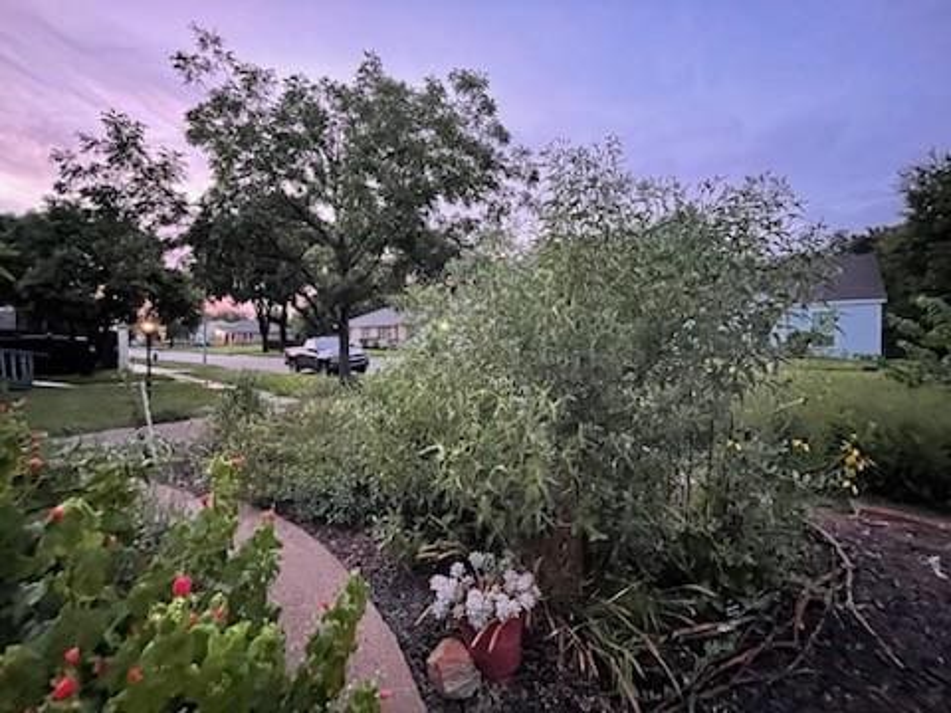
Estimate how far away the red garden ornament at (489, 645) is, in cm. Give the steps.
Endpoints: (496, 621), (496, 682)
Physical span ≈ 20.7 cm
Apparent span = 682 − 621 = 61 px
Focal length ≈ 670 px
Depth = focal length × physical span ÷ apparent span = 670 × 20.7 ÷ 61 = 227.4 cm
